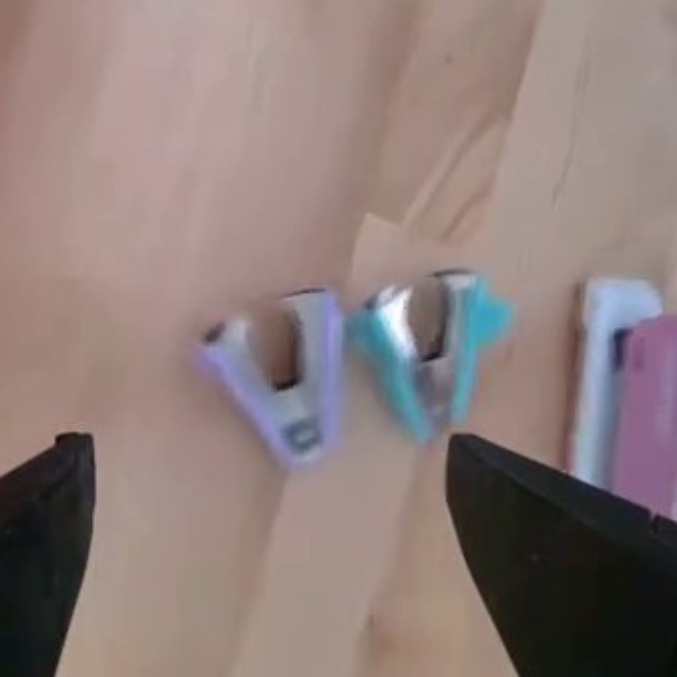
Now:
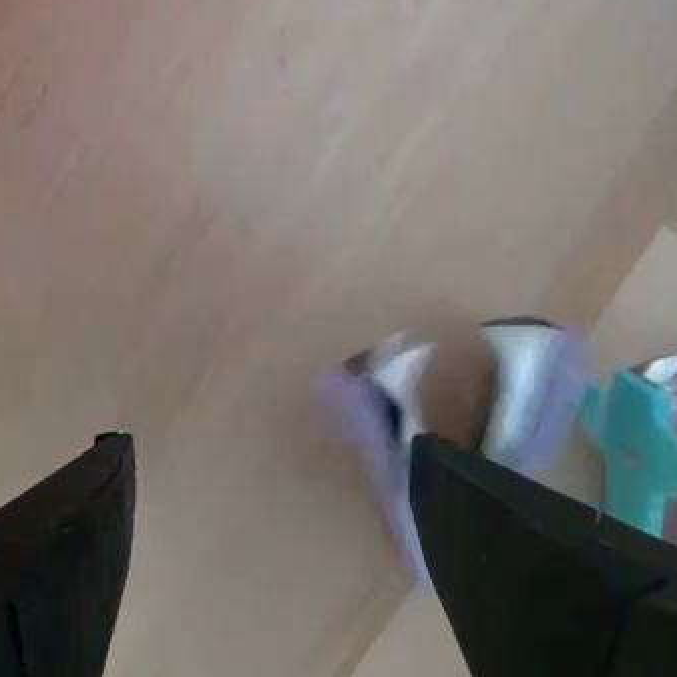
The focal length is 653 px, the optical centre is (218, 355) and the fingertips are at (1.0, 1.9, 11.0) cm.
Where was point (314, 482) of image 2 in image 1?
[206, 416]
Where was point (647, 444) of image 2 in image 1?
[390, 348]
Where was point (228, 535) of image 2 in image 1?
[162, 464]
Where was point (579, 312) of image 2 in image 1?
[332, 275]
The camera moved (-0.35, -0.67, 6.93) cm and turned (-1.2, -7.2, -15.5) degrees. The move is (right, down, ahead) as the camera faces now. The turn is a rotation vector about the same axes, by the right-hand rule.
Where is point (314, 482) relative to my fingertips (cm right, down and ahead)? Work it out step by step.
Same point in image 1: (206, 416)
Lens distortion: small
Corrected for the turn = (206, 416) rotated by (1.2, 7.2, 15.5) degrees = (273, 408)
Disparity in y = 408 − 482 = -74 px
Pixels from centre = 408 − 355 = 53 px
Depth = (focal length × move down − pixels from centre × move ahead) / disparity = (653 × (-0.67) − 53 × 6.93) / (-74) = (-437.51 − 367.29) / (-74) = -804.8 / (-74) = 10.9 cm
Right of the camera = (x − centre x) × depth / focal length = (314 − 218) × 10.9 / 653 = 1.6 cm
Down from the camera = (y − centre y) × depth / focal length = (482 − 355) × 10.9 / 653 = 2.1 cm
From the fingertips = (right, down, depth) − fingertips = (1.6, 2.1, 10.9) − (1.0, 1.9, 11.0) = (0.6, 0.2, -0.1) cm
Between the fingers? yes
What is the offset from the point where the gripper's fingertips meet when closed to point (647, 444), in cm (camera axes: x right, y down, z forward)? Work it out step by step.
Same point in image 1: (390, 348)
Lens distortion: small
Corrected for the turn = (390, 348) rotated by (1.2, 7.2, 15.5) degrees = (477, 393)
Disparity in x = 477 − 647 = -170 px
Pixels from centre = 477 − 218 = 259 px
Depth = (focal length × move right − pixels from centre × move ahead) / disparity = (653 × (-0.35) − 259 × 6.93) / (-170) = (-228.55 − 1794.87) / (-170) = -2023.42 / (-170) = 11.9 cm
Right of the camera = (x − centre x) × depth / focal length = (647 − 218) × 11.9 / 653 = 7.8 cm
Down from the camera = (y − centre y) × depth / focal length = (444 − 355) × 11.9 / 653 = 1.6 cm
From the fingertips = (right, down, depth) − fingertips = (7.8, 1.6, 11.9) − (1.0, 1.9, 11.0) = (6.8, -0.3, 0.9) cm
Between the fingers? no
